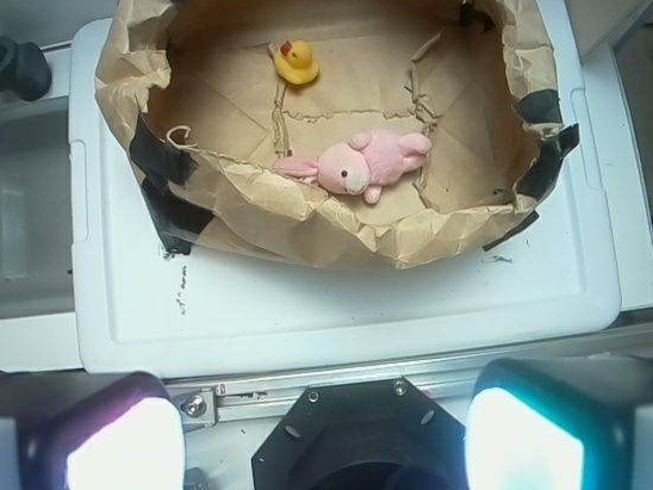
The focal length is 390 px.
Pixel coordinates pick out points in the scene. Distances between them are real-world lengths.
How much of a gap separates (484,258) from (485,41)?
0.523 feet

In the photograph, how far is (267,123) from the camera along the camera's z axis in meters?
0.30

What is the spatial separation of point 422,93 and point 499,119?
0.06 m

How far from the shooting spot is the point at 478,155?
0.959 ft

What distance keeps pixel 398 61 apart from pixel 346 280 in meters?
0.18

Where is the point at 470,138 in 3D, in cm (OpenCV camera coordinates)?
(10.7, -7.9, 29.5)

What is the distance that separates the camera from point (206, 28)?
308mm

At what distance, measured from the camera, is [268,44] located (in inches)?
12.32

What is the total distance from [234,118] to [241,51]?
0.06 meters

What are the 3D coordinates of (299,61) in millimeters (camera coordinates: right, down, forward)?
(-20, -138, 295)

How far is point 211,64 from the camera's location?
31.0cm

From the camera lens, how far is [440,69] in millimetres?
306

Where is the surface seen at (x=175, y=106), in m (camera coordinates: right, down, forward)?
(-0.118, -0.109, 0.304)

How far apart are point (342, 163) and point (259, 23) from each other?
14.3cm

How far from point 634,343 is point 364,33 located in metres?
0.33

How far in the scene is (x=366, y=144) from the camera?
0.28 m

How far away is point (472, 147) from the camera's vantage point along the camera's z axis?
0.964ft

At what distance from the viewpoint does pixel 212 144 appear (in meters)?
0.30
